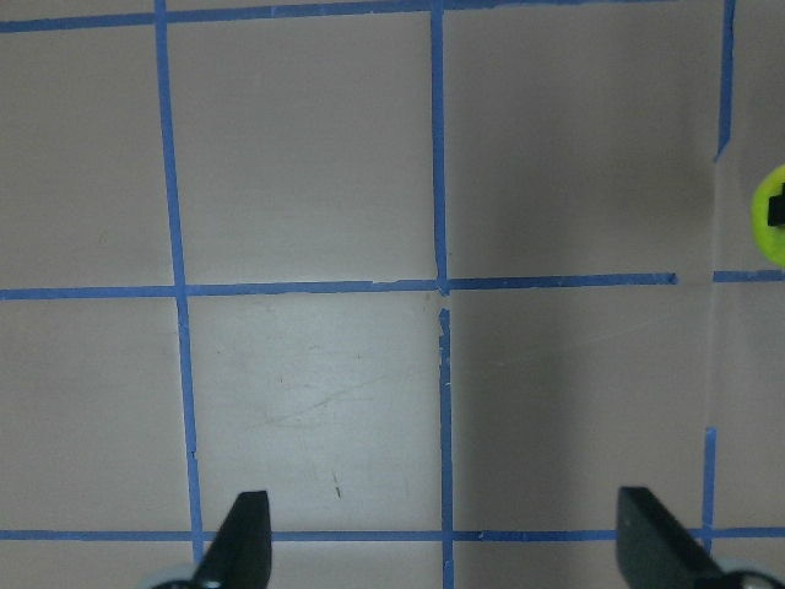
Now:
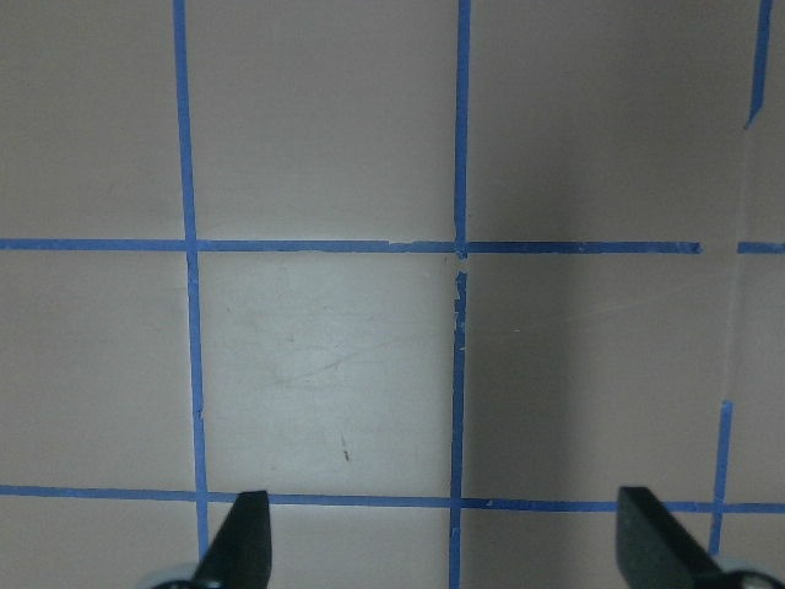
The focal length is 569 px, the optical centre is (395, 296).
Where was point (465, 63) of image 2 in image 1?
[440, 108]
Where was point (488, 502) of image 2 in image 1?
[480, 534]
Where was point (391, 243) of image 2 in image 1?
[375, 283]
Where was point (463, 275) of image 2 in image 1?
[445, 312]
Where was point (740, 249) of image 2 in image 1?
[715, 278]
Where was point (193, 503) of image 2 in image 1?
[189, 543]
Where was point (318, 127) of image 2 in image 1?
[300, 173]
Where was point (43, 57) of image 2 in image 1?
[34, 114]
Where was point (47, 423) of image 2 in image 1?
[44, 468]
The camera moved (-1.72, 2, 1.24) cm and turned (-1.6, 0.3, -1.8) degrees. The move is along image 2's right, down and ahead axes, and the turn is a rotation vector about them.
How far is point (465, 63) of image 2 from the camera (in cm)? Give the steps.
Same point in image 1: (440, 108)
Lens distortion: small
With the camera's turn undone = (440, 108) rotated by (1.6, -0.3, 1.8) degrees = (444, 92)
Disparity in y = 92 - 63 = 29 px
Pixels from centre = 92 - 296 = -204 px
Depth = (focal length · move down - pixels from centre · move ahead) / disparity = (569 · 2 - (-204) · 1.24) / 29 = (1138 - (-252.96)) / 29 = 1390.96 / 29 = 48.0 cm
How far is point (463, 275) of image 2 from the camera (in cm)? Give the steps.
Same point in image 1: (445, 312)
Lens distortion: small
With the camera's turn undone = (445, 312) rotated by (1.6, -0.3, 1.8) degrees = (442, 298)
Disparity in y = 298 - 275 = 23 px
Pixels from centre = 298 - 296 = 2 px
Depth = (focal length · move down - pixels from centre · move ahead) / disparity = (569 · 2 - 2 · 1.24) / 23 = (1138 - 2.48) / 23 = 1135.52 / 23 = 49.4 cm
